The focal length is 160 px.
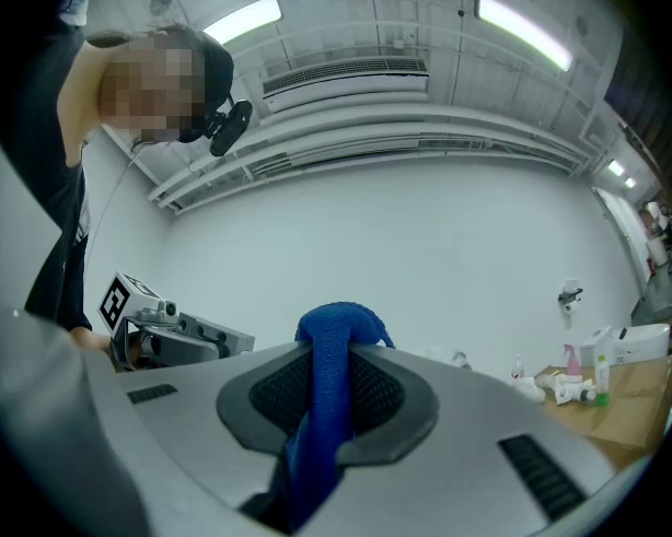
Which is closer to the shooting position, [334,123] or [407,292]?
[407,292]

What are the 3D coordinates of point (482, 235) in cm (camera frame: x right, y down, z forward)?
(103.6, -22.2, 93.4)

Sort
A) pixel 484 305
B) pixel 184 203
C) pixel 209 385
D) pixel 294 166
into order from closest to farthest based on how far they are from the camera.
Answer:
pixel 209 385, pixel 484 305, pixel 294 166, pixel 184 203

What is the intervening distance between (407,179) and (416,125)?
1.564 feet

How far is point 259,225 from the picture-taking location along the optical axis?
51.72 inches

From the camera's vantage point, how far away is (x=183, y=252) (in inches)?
56.13

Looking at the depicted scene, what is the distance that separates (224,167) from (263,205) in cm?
55.1

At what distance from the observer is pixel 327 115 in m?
0.95

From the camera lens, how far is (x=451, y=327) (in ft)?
2.53

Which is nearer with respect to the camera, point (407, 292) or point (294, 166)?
point (407, 292)

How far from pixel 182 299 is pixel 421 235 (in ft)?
6.74

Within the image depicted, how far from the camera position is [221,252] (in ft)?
4.22

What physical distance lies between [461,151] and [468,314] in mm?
1506

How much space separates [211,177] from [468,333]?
243.8cm

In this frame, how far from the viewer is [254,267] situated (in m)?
1.15

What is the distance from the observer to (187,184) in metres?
1.32

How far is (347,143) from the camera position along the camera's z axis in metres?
1.26

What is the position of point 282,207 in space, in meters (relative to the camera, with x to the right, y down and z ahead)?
(-0.464, -0.534, 1.349)

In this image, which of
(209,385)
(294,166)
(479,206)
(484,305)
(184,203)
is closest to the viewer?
(209,385)

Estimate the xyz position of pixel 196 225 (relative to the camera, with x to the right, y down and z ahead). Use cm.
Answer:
(-163.2, -48.4, 155.0)

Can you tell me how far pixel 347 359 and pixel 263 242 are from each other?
4.280 ft

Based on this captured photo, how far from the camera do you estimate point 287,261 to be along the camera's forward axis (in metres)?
1.12

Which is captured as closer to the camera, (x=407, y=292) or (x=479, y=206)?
(x=407, y=292)
